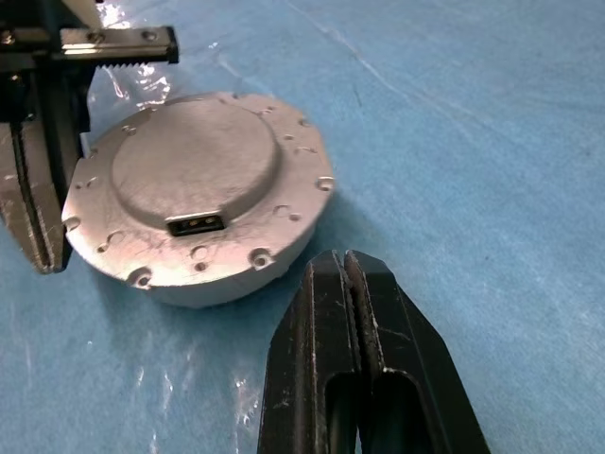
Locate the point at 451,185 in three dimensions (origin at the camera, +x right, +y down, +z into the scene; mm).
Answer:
(67, -19, 162)

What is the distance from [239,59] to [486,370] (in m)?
0.234

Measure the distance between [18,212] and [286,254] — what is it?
0.092 m

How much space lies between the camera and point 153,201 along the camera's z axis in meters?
0.119

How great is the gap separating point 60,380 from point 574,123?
0.246 m

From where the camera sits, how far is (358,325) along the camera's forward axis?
69mm

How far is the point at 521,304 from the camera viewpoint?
12.9cm

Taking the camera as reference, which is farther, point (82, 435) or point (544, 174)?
point (544, 174)

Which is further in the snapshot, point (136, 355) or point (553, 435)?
point (136, 355)

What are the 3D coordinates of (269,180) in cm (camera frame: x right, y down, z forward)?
(-1.0, -1.7, 12.7)

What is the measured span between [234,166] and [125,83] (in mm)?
190

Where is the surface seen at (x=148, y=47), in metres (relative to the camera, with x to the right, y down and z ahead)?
(-0.060, -0.073, 0.148)

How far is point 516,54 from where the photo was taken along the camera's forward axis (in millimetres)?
203

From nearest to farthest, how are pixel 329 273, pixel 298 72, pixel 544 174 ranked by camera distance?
pixel 329 273 → pixel 544 174 → pixel 298 72

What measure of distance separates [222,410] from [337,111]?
155mm

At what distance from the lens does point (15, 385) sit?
14.7 cm

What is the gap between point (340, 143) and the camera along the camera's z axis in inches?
7.46

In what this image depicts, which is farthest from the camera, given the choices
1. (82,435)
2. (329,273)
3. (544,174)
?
(544,174)

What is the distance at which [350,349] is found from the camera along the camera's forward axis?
2.39 inches

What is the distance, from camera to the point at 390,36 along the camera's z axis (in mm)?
235

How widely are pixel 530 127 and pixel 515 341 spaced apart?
4.13 inches

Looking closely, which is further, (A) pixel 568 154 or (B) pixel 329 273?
(A) pixel 568 154

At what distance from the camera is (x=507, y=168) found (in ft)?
0.531
